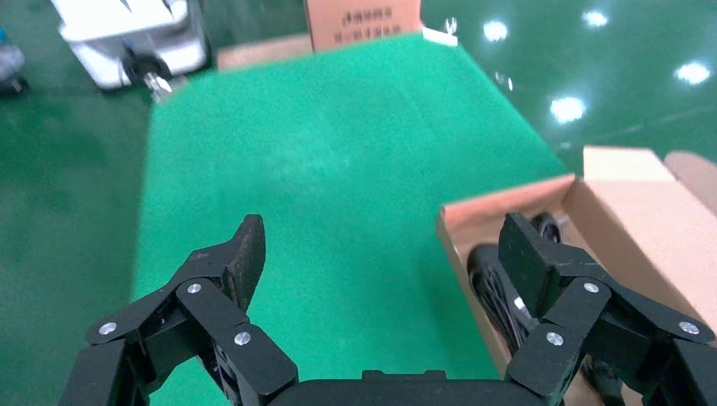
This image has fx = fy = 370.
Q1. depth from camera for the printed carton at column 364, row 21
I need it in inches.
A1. 55

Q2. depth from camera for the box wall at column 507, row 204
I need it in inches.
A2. 18

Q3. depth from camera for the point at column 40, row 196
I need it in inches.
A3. 63

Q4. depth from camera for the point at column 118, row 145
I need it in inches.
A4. 70

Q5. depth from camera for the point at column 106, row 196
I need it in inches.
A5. 62

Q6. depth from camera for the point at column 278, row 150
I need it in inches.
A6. 23

